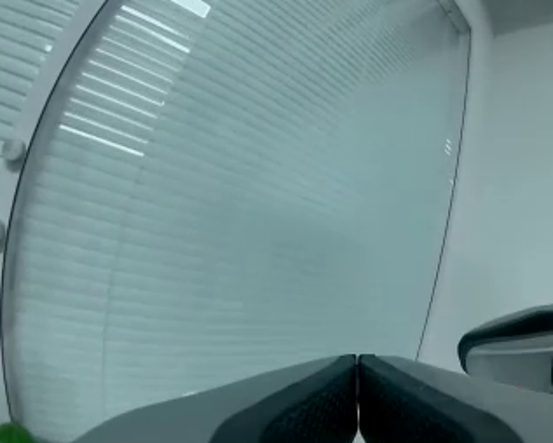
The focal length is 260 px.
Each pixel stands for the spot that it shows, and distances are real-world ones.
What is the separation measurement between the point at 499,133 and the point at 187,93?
1.17 m

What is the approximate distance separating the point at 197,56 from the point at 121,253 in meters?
0.35

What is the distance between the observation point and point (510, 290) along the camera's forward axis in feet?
2.13

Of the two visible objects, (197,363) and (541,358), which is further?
(197,363)

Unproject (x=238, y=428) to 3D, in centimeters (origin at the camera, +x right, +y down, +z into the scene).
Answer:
(-1.3, 5.2, 5.9)

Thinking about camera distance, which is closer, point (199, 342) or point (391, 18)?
point (199, 342)

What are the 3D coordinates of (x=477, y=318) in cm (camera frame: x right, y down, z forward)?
(68.8, 35.1, 71.2)

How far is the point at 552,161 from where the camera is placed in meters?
0.64

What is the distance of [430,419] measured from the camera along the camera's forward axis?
0.179 feet

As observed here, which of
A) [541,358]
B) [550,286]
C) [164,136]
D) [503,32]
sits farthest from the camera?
[503,32]

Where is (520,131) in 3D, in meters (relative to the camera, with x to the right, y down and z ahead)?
(0.986, -0.405, 0.764)

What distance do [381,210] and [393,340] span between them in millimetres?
444

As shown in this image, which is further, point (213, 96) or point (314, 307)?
point (314, 307)

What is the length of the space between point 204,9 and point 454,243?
104.4 centimetres

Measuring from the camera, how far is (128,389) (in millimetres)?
422

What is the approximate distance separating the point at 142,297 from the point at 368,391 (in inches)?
17.33

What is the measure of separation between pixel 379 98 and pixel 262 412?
0.77 meters

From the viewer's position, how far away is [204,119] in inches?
18.34

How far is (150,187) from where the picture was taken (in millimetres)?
436

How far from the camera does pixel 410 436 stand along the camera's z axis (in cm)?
6.2

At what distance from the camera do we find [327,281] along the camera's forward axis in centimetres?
61.2

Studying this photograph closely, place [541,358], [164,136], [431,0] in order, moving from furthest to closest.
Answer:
1. [431,0]
2. [164,136]
3. [541,358]

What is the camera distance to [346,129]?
611 mm
